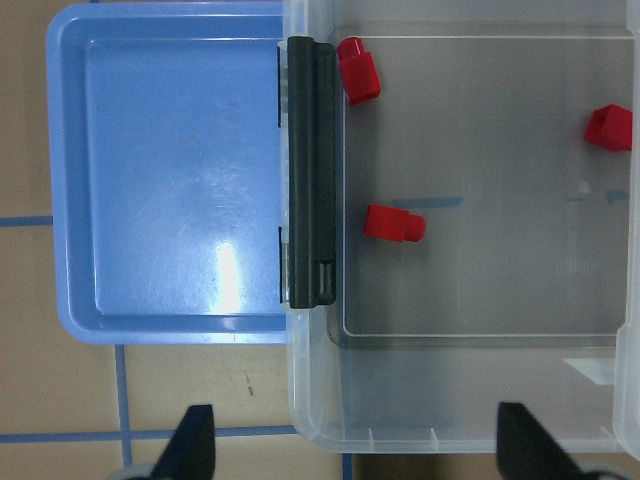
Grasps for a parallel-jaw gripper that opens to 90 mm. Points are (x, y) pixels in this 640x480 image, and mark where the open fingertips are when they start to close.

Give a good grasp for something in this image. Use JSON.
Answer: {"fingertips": [[387, 248], [397, 198]]}

